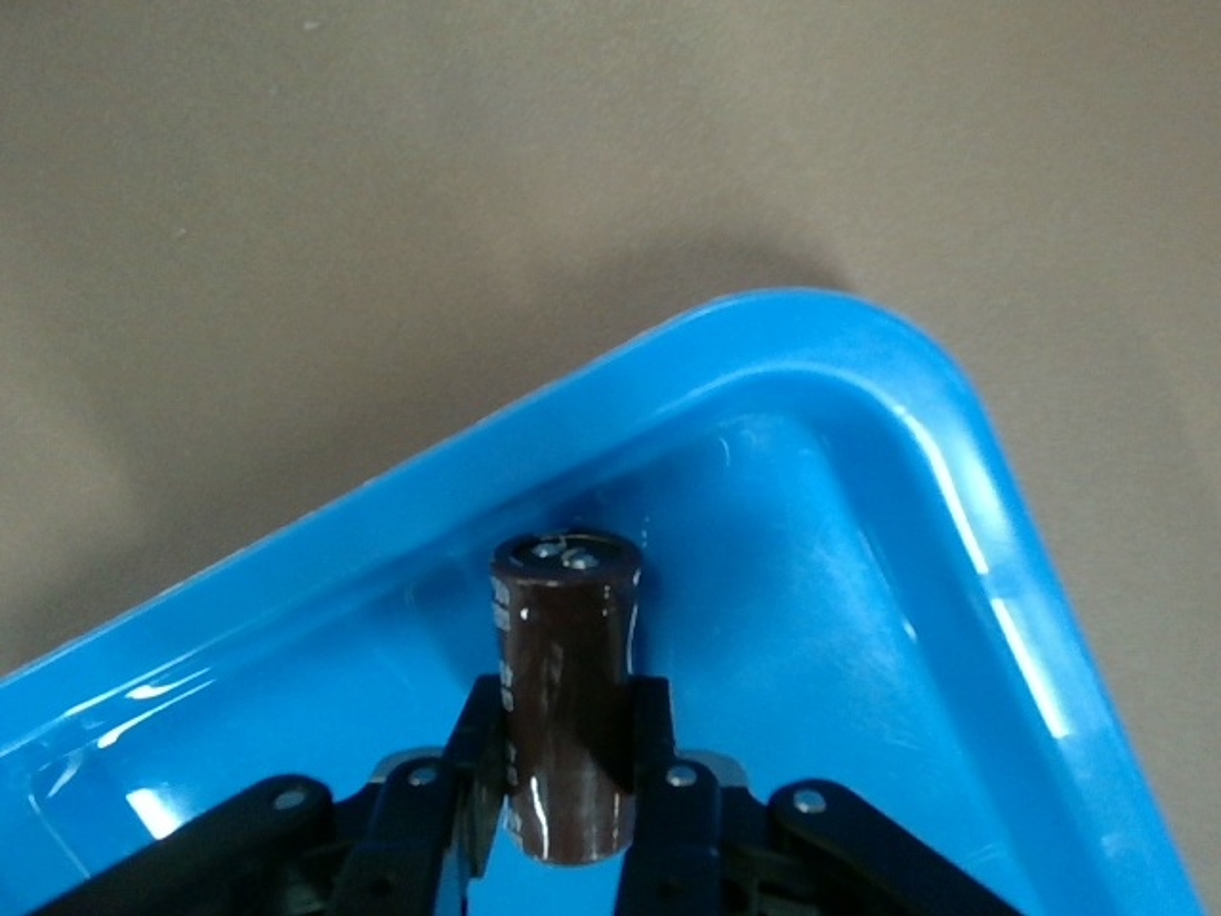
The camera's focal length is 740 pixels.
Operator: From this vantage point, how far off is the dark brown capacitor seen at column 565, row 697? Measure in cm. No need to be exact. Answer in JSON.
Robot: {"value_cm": 13}
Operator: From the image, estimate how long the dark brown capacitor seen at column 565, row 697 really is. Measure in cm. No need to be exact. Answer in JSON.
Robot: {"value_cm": 6}
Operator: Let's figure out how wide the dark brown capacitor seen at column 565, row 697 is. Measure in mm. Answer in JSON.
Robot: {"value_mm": 24}
